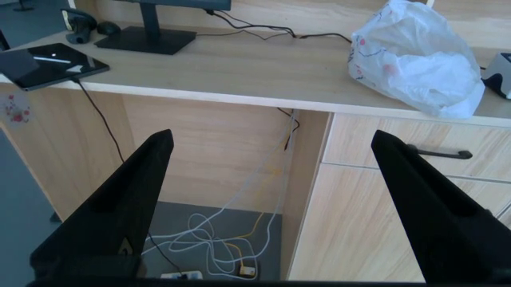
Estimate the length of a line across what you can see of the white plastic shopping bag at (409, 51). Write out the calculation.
Physical span ≈ 24.6 cm
Opposite edges: (362, 28), (483, 89)
Apparent span = √((483 - 362)² + (89 - 28)²) = 136 px
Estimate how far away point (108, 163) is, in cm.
104.9
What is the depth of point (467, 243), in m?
0.074
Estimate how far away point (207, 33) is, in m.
0.840
